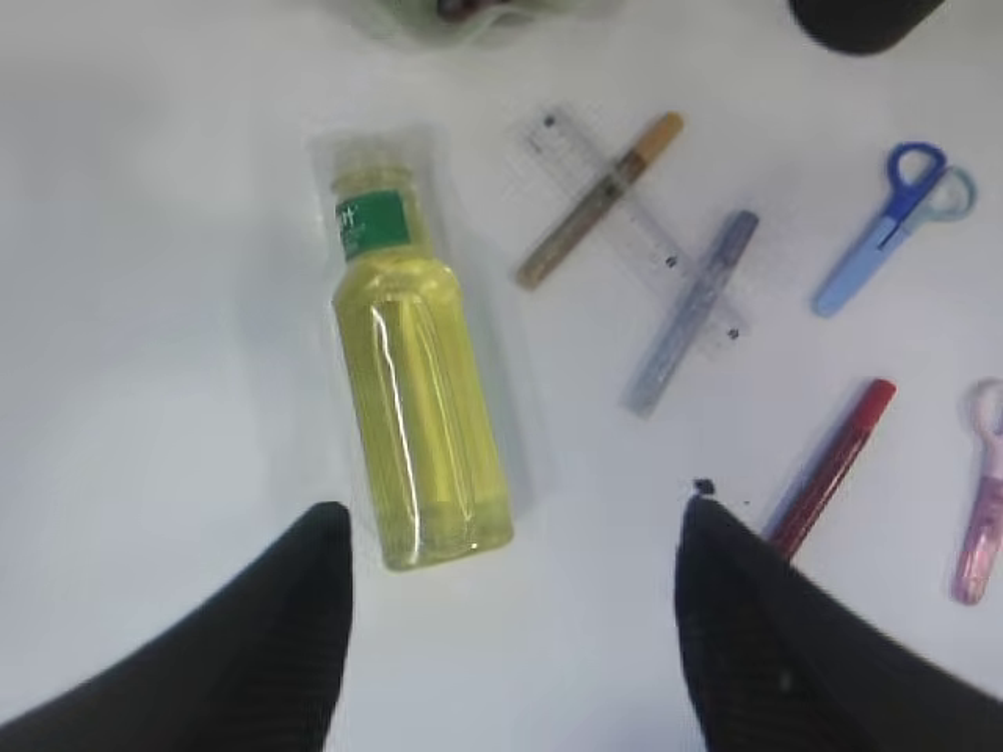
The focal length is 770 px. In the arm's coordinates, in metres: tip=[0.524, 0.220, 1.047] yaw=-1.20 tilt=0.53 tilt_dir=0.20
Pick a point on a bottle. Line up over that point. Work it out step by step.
Bottle: pixel (433, 462)
Spot straight below the gripper: (460, 498)
Offset right in the image ≈ -0.012 m
Offset up in the image ≈ 0.015 m
Image right, in the arm's axes = (cos(yaw), sin(yaw)) = (cos(-1.20), sin(-1.20)) = (0.362, -0.932)
Image up, in the arm's axes = (-sin(yaw), cos(yaw)) = (0.932, 0.362)
Move = offset right * image right + offset up * image up = -0.012 * (0.362, -0.932) + 0.015 * (0.932, 0.362) = (0.010, 0.017) m
Goal = tip + move = (0.524, 0.220) + (0.010, 0.017) = (0.534, 0.237) m
Length of the move = sqrt(0.010^2 + 0.017^2) = 0.01972 m
Already lined up (within 0.02 m)? 0.01972 < 0.02, so yes
